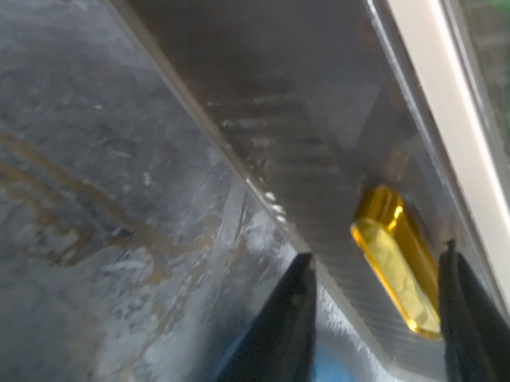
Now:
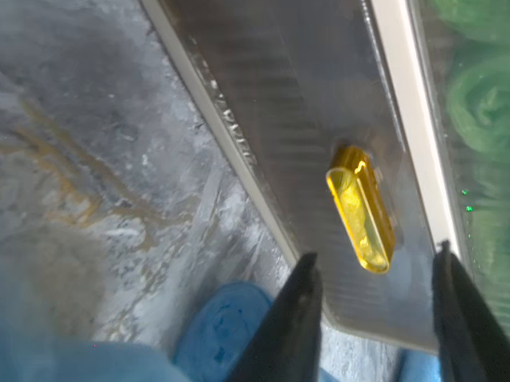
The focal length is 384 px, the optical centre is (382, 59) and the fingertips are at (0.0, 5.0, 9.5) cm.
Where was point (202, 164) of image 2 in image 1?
[221, 178]
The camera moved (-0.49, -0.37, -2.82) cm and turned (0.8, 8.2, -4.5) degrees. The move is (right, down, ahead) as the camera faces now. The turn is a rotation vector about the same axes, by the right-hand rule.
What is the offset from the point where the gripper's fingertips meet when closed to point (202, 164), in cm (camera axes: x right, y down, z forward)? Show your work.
In image 1: (221, 178)
Lens distortion: small
Corrected for the turn = (221, 178) rotated by (-0.8, -8.2, 4.5) degrees = (141, 177)
Disparity in x = 141 - 202 = -61 px
Pixels from centre = 141 - 382 = -241 px
Depth = (focal length × move right - pixels from centre × move ahead) / disparity = (384 × (-0.49) - (-241) × (-2.82)) / (-61) = (-188.16 - 679.62) / (-61) = -867.78 / (-61) = 14.2 cm
Right of the camera ≈ -6.6 cm
Down from the camera ≈ 3.6 cm
From the fingertips = (right, down, depth) - fingertips = (-6.6, 3.6, 14.2) - (0.0, 5.0, 9.5) = (-6.6, -1.4, 4.7) cm
If I closed now, would that point be between the fingertips? no
